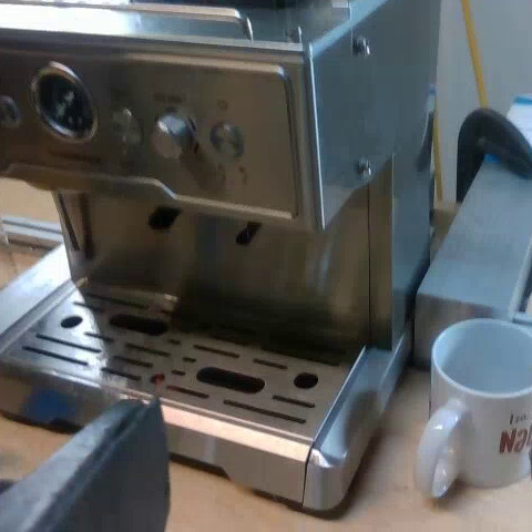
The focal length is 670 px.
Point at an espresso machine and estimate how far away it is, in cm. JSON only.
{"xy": [228, 150], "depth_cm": 36.2}
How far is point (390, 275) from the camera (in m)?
0.51
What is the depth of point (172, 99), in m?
0.36
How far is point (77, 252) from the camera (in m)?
0.62
